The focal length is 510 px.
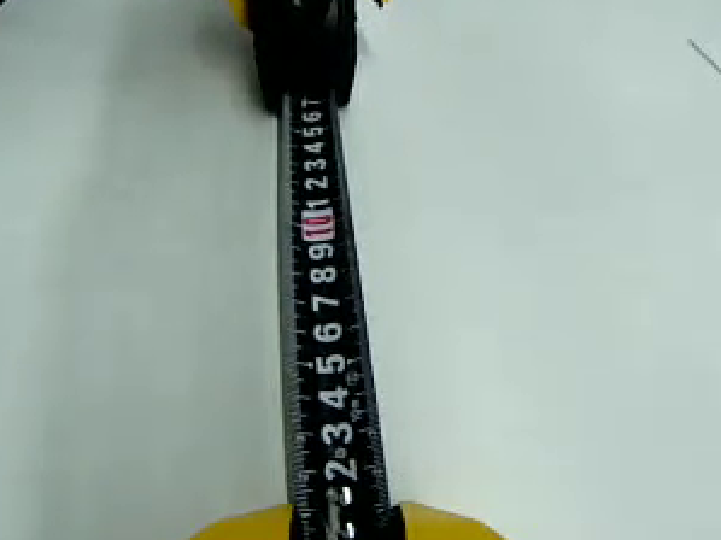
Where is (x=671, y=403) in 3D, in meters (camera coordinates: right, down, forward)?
(0.101, 0.043, 0.140)

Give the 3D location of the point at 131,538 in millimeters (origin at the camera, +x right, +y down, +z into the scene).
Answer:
(-65, 77, 120)

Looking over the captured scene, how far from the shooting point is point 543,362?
15.1 cm

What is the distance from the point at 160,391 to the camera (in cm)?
14.7

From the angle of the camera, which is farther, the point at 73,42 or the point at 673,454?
the point at 73,42

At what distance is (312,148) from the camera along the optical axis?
0.187 metres

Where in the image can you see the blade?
(321, 326)

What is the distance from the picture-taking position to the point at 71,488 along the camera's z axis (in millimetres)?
127

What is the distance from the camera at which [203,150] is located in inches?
8.28

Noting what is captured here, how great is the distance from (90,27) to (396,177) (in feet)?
0.880

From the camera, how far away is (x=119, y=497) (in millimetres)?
127

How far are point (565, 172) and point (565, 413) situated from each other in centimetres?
10.5

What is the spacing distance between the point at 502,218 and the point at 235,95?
0.140m

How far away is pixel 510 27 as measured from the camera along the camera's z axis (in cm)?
27.2

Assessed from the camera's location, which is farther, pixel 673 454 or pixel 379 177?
pixel 379 177

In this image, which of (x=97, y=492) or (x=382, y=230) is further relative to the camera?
(x=382, y=230)

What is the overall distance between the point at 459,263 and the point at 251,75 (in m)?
0.149

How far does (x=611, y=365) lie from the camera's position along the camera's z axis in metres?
0.149
